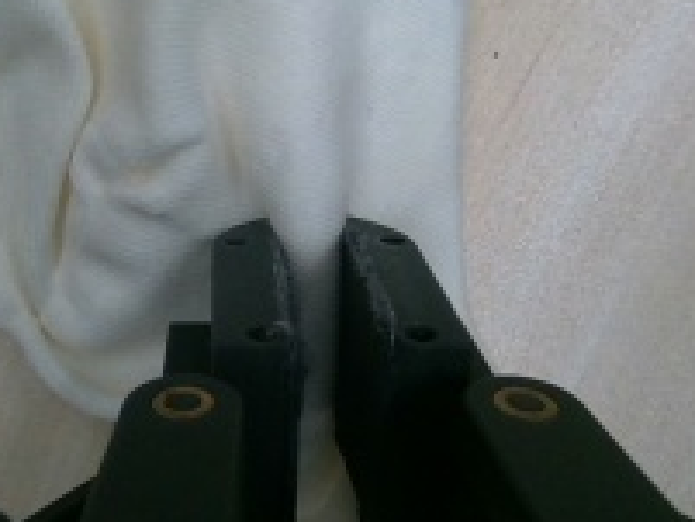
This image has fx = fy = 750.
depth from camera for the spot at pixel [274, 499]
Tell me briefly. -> The spot at pixel [274, 499] sits 0.079 meters from the camera.
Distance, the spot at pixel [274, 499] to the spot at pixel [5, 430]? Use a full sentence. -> distance from the spot at pixel [274, 499] to the spot at pixel [5, 430] is roughly 0.060 meters
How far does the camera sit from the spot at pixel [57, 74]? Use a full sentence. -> From the viewpoint of this photo, the spot at pixel [57, 74] is 0.091 meters away.
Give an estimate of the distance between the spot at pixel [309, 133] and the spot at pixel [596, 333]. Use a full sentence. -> Measured in 3D, the distance from the spot at pixel [309, 133] to the spot at pixel [596, 333] is 0.060 meters.
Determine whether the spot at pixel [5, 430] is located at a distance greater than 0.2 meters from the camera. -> no
